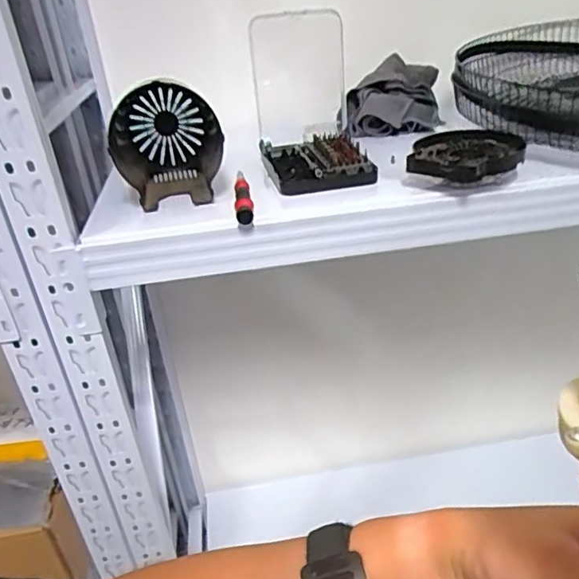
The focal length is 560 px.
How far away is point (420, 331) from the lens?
116.1cm

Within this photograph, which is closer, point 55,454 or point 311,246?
point 311,246

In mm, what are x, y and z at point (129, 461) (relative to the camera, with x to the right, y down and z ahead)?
(-197, 212, 677)

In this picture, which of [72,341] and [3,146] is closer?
[3,146]

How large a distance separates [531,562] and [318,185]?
447mm

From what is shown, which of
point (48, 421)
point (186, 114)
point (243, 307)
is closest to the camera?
point (48, 421)

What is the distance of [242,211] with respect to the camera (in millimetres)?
544

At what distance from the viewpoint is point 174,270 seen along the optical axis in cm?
57.3

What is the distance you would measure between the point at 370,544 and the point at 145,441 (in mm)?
669

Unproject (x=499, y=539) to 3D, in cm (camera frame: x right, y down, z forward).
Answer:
(10.4, 12.4, 26.6)

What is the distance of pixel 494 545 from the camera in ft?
0.87

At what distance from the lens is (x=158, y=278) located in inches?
22.68

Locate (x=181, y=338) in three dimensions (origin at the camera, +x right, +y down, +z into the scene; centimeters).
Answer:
(-22.4, 10.4, 116.1)

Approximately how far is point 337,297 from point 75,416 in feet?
1.96

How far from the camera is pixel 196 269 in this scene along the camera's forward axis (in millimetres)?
575

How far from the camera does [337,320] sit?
114.9cm

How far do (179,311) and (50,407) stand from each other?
0.49 m

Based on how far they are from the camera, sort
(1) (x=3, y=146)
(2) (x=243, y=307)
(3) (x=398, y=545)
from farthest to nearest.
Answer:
(2) (x=243, y=307) > (1) (x=3, y=146) > (3) (x=398, y=545)

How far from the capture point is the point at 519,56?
919 millimetres

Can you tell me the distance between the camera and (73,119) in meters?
0.82

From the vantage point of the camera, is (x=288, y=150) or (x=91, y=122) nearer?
(x=288, y=150)

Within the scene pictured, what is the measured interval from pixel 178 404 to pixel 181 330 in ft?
0.52

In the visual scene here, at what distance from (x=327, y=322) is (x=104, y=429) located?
58.9 centimetres
